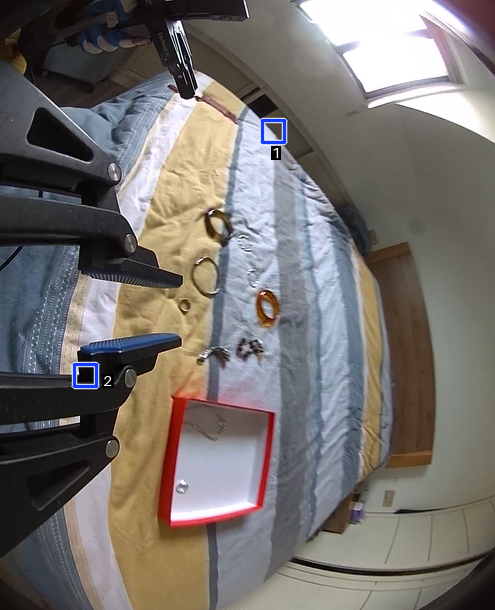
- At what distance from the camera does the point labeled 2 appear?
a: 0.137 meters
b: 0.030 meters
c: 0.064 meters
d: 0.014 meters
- c
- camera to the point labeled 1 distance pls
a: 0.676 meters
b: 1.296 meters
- b
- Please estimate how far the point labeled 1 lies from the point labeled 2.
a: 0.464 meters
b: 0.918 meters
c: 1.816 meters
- c
